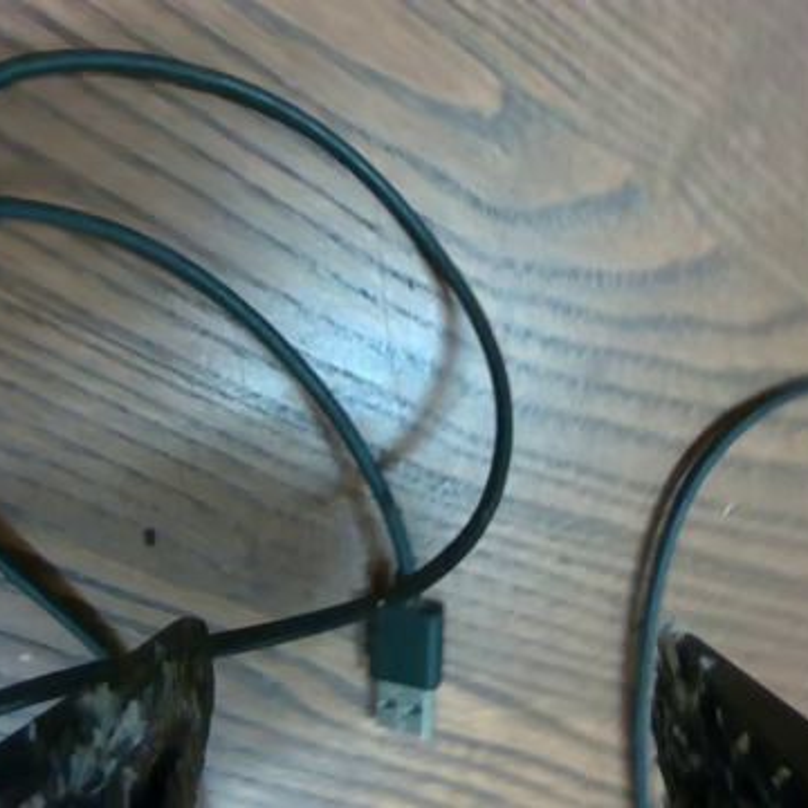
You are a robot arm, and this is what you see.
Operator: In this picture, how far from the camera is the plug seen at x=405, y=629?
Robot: ~5.9 inches
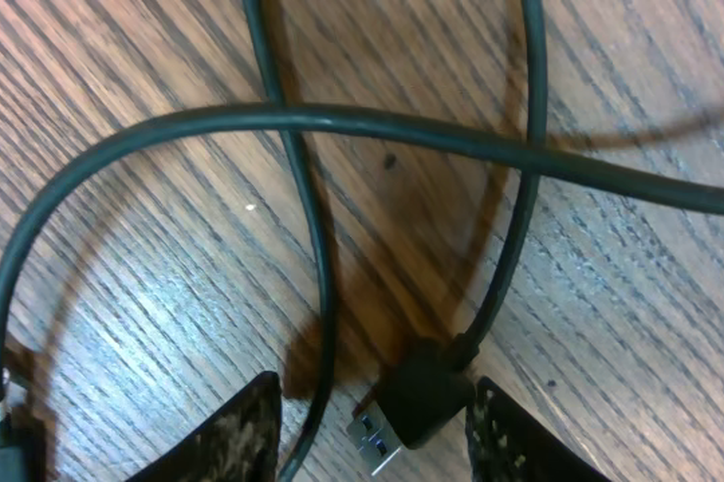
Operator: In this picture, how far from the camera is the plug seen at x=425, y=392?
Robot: ~3.5 inches
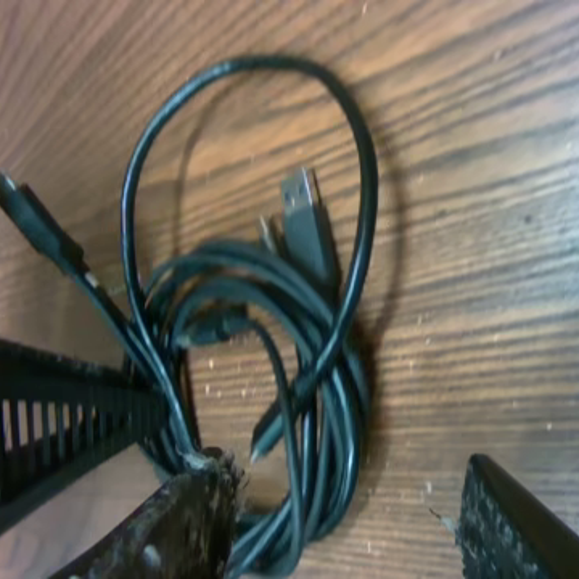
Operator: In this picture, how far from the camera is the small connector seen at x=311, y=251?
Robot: ~6.8 inches
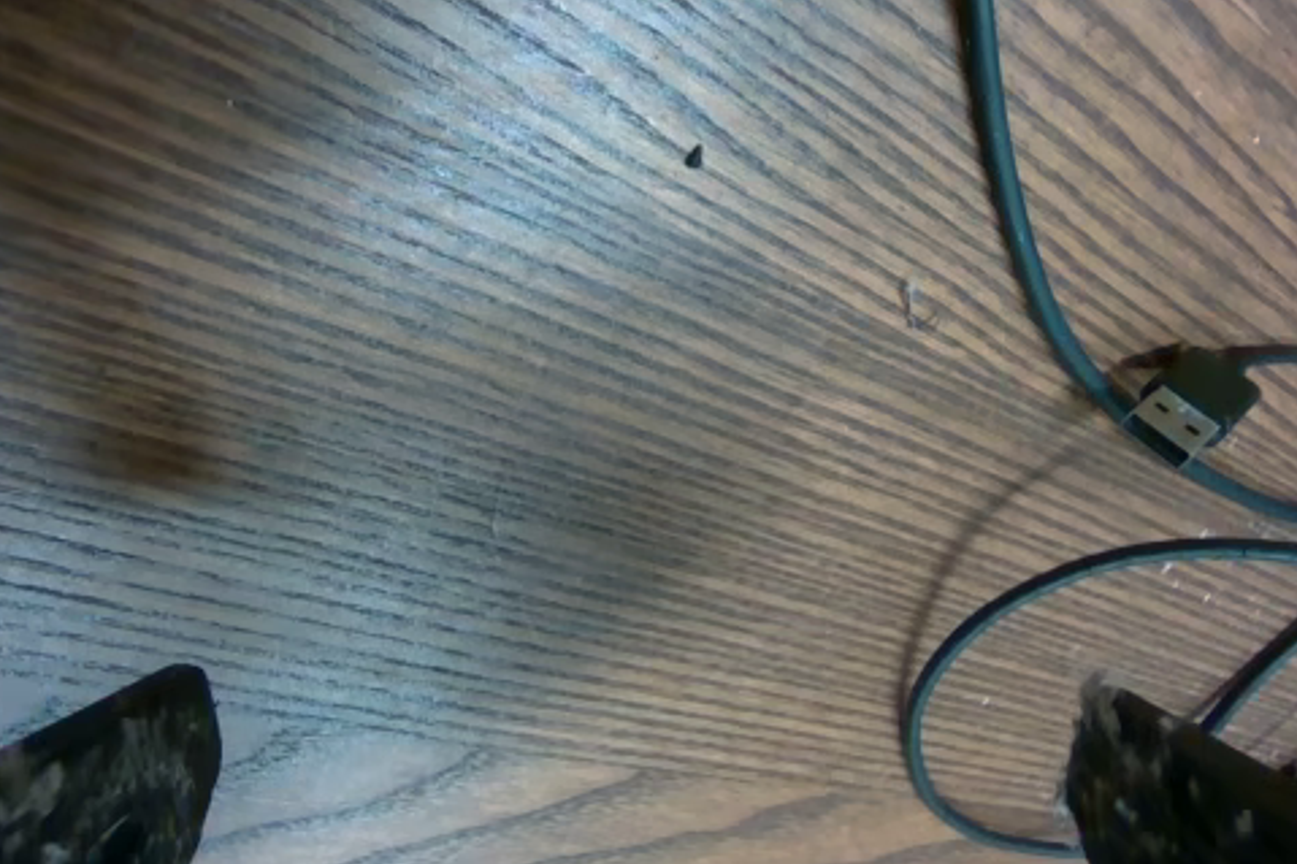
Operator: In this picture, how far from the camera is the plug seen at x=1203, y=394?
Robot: ~6.2 inches
